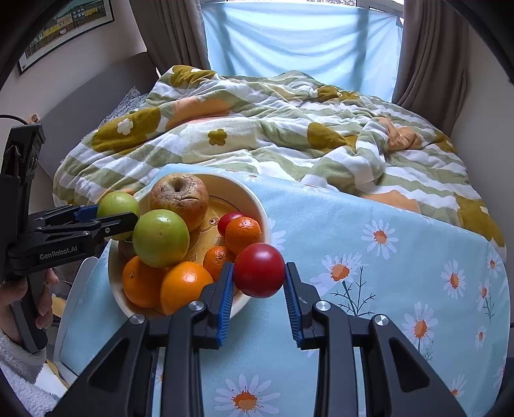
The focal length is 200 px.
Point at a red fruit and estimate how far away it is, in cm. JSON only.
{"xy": [259, 267], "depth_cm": 10.4}
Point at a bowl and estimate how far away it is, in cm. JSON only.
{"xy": [229, 194], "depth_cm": 24.3}
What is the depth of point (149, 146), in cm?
61.0
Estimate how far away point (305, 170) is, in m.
0.528
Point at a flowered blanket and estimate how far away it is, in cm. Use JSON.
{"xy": [289, 126], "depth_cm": 59.1}
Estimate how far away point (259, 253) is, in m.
0.109
